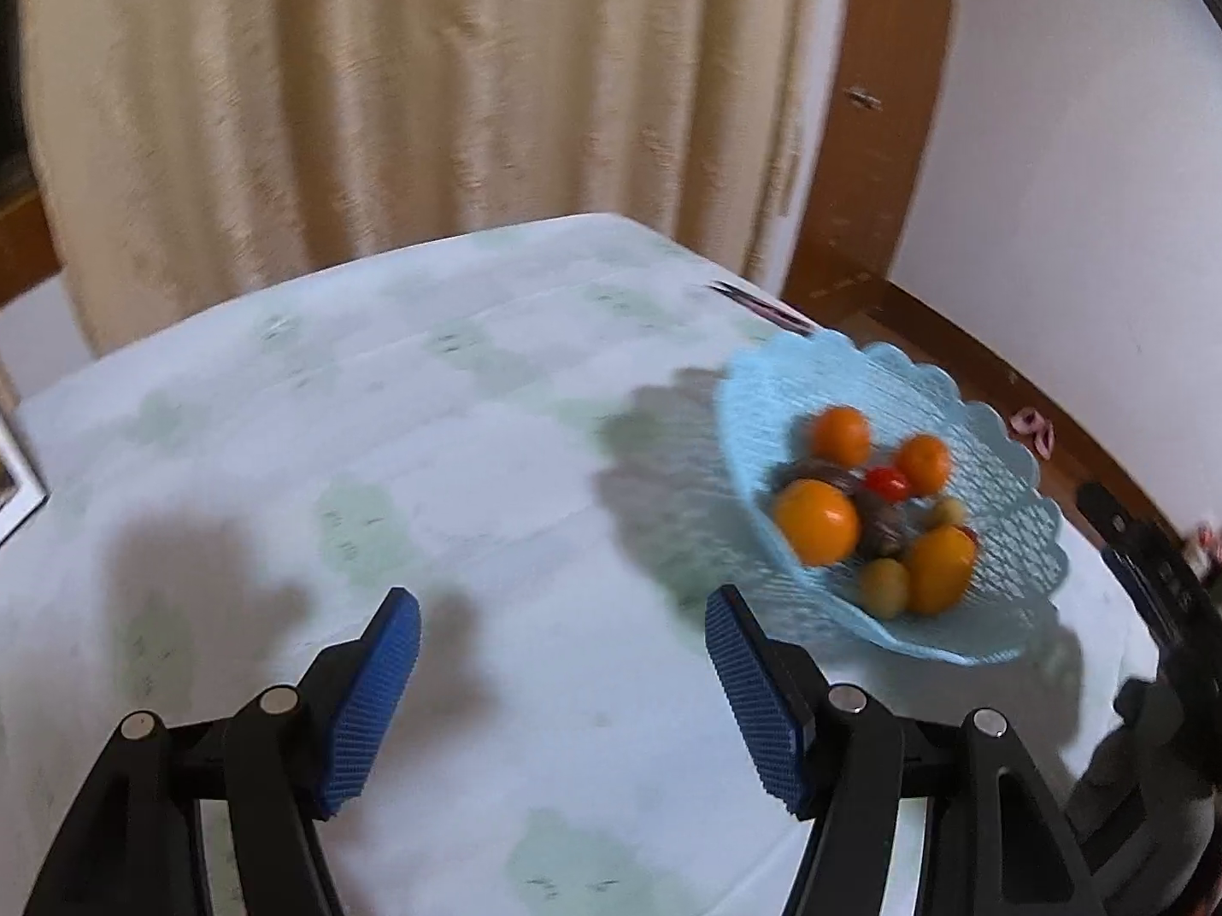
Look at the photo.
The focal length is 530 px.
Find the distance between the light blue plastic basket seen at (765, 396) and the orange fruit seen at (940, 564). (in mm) 134
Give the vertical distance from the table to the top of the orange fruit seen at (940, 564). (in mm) 45
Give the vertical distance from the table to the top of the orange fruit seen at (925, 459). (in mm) 40
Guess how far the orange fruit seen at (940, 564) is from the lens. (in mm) 194
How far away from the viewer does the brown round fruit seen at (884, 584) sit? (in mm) 208
